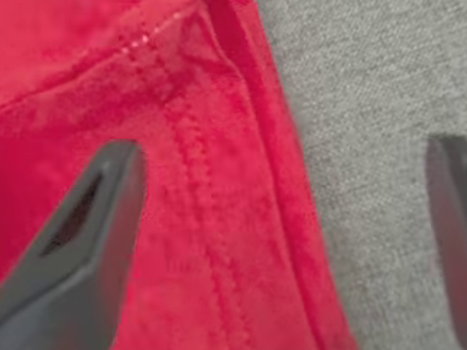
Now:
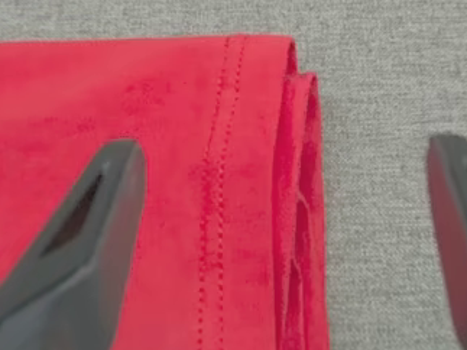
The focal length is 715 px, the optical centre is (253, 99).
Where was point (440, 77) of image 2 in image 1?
out of view
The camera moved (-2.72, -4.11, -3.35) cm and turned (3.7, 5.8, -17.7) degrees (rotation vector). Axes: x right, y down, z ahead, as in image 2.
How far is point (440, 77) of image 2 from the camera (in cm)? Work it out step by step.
In image 1: out of view, so can't triangulate
Estimated depth: about 21.1 cm
